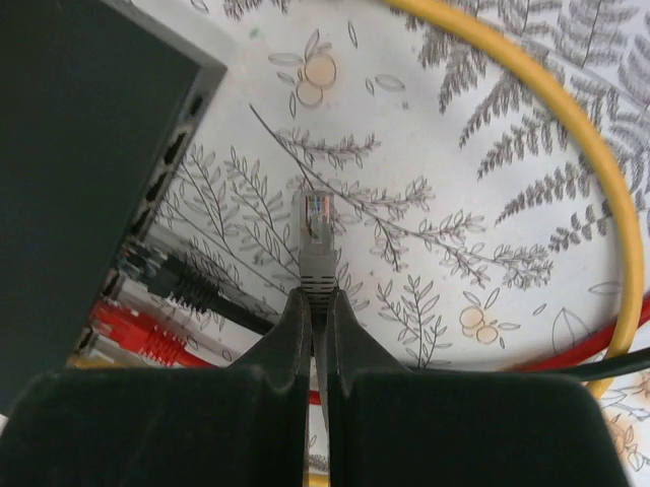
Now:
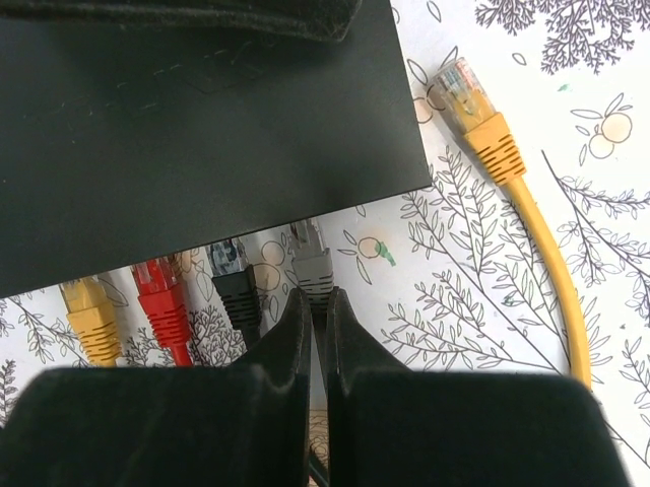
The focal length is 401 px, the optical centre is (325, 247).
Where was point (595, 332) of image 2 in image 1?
[348, 280]
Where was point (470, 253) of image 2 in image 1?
[209, 218]
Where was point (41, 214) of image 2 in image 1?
out of view
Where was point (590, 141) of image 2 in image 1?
[297, 89]
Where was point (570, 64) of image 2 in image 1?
[254, 4]
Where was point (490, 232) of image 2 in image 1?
[222, 196]
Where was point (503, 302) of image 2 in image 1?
[254, 262]
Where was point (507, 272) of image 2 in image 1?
[249, 233]
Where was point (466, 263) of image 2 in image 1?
[208, 228]
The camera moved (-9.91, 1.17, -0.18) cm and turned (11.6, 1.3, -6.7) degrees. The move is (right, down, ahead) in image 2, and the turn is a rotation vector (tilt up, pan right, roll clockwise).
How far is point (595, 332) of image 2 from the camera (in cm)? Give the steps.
In image 1: (348, 280)
Lens distortion: small
Corrected for the turn = (348, 280) rotated by (-11.6, -1.3, 6.7) degrees = (331, 366)
Parallax in x = 331 − 595 = -264 px
Pixels from centre = 331 − 325 = 6 px
Depth = (focal length × move right − pixels from centre × move ahead) ÷ parallax = (401 × (-9.91) − 6 × (-0.18)) ÷ (-264) = (-3973.91 − (-1.08)) ÷ (-264) = -3972.83 ÷ (-264) = 15.0 cm
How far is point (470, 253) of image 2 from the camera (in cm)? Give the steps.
In image 1: (209, 218)
Lens distortion: small
Corrected for the turn = (209, 218) rotated by (-11.6, -1.3, 6.7) degrees = (198, 285)
Parallax in x = 198 − 470 = -272 px
Pixels from centre = 198 − 325 = -127 px
Depth = (focal length × move right − pixels from centre × move ahead) ÷ parallax = (401 × (-9.91) − (-127) × (-0.18)) ÷ (-272) = (-3973.91 − 22.86) ÷ (-272) = -3996.77 ÷ (-272) = 14.7 cm
